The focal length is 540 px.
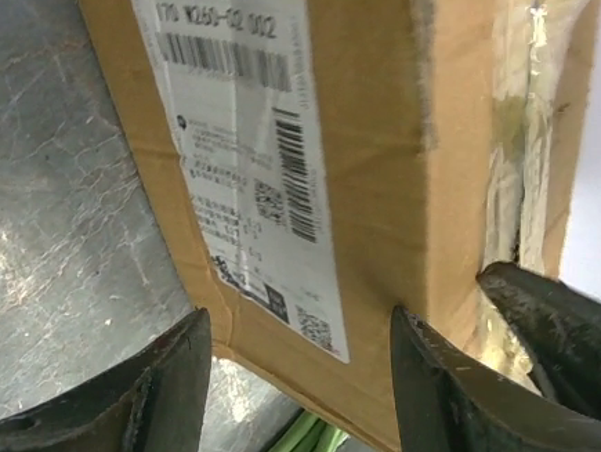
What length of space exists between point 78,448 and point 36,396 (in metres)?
0.17

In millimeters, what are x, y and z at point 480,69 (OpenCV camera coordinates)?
(41, -35, 123)

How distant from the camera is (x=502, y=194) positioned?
15.6cm

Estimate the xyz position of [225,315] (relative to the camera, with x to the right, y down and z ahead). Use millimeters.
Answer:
(-32, 39, 233)

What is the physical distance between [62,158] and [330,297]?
0.354 ft

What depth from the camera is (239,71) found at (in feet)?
0.47

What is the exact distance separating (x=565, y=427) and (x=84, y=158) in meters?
0.18

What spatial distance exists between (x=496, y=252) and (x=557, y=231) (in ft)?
0.24

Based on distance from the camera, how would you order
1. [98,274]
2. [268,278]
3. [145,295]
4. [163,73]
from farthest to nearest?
1. [145,295]
2. [98,274]
3. [268,278]
4. [163,73]

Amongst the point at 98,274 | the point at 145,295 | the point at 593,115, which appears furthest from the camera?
the point at 593,115

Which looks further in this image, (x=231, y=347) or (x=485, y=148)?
(x=231, y=347)

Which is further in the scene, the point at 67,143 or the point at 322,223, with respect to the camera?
the point at 67,143

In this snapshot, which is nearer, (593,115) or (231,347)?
(231,347)

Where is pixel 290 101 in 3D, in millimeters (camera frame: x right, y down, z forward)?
(-2, -31, 135)

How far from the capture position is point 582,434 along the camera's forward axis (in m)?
0.06

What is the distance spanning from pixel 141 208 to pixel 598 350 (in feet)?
0.56

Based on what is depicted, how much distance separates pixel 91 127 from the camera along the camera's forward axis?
0.654 feet

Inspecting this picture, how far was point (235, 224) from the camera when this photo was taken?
0.19m

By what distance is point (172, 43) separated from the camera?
6.20 inches

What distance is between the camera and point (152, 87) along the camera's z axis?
0.18m

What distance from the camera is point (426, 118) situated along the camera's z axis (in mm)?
112

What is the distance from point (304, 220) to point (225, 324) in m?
0.10

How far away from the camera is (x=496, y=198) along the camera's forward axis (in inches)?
6.03
